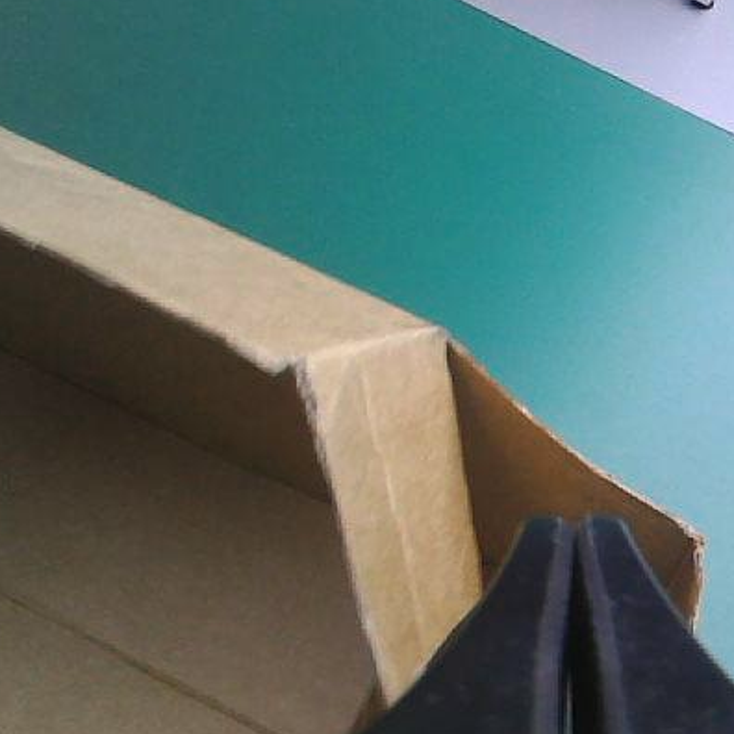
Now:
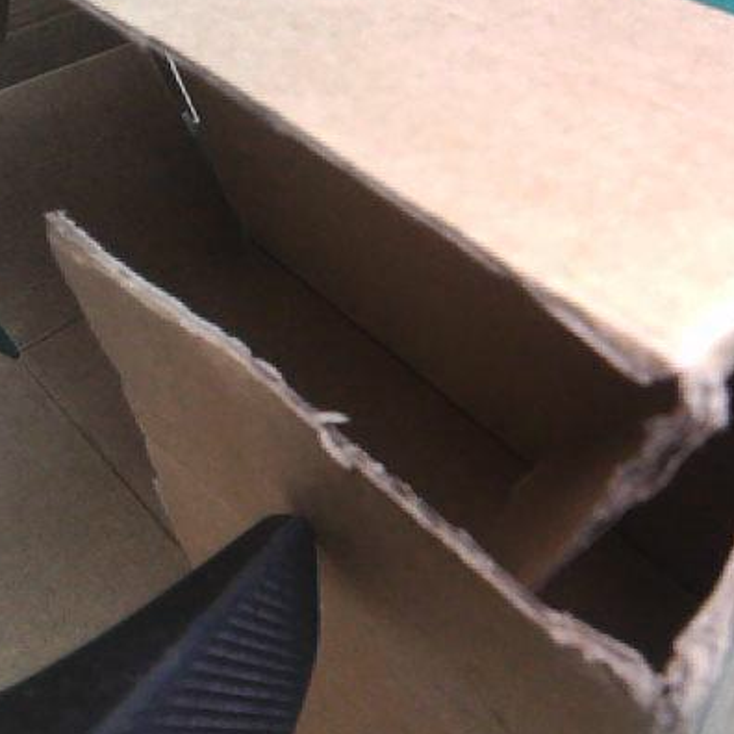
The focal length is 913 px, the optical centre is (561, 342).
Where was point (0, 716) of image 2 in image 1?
on the gripper
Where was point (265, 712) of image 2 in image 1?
on the gripper
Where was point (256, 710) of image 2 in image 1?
on the gripper
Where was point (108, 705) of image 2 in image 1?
on the gripper
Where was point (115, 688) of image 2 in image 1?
on the gripper
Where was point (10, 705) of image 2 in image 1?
on the gripper
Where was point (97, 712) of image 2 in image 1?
on the gripper
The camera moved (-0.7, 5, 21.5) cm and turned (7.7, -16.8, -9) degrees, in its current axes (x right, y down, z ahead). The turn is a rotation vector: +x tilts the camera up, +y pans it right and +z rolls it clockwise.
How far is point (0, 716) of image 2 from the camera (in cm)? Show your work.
Same point in image 1: it moves with the camera, so can't triangulate
Depth ≈ 7.3 cm
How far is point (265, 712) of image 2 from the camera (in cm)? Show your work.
Same point in image 1: it moves with the camera, so can't triangulate
Depth ≈ 10.4 cm
